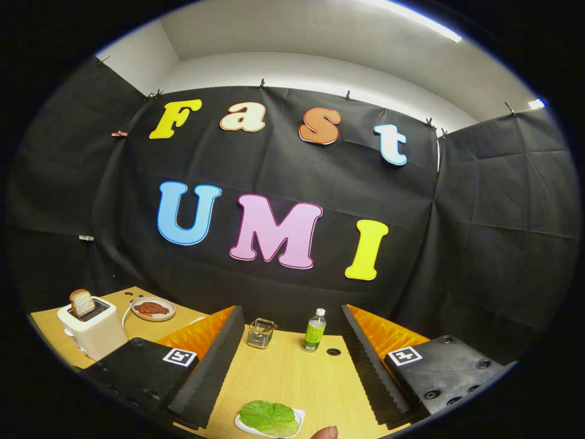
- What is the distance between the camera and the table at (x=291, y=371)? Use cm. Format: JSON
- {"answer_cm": 42.9}
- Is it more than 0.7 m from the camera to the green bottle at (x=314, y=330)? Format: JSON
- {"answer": false}
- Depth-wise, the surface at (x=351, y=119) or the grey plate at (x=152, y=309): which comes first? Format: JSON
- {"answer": "grey plate at (x=152, y=309)"}
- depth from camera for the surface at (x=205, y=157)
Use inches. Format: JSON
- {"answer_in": 32.0}
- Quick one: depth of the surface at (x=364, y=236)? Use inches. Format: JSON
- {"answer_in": 31.9}
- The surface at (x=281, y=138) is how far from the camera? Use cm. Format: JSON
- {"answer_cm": 82.6}
